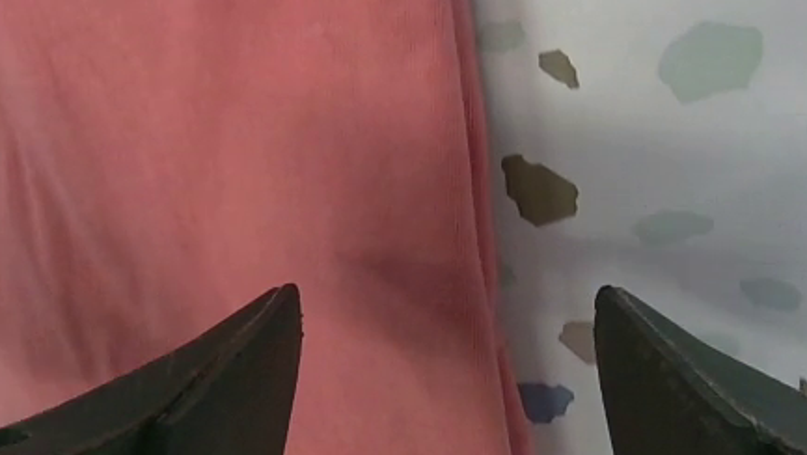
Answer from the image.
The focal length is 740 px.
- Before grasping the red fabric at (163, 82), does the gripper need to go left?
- yes
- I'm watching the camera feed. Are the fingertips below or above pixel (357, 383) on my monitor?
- In the image, the fingertips are above pixel (357, 383).
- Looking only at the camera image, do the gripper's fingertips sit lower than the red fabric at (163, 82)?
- Yes.
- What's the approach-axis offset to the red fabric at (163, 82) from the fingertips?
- The red fabric at (163, 82): 5.9 centimeters.
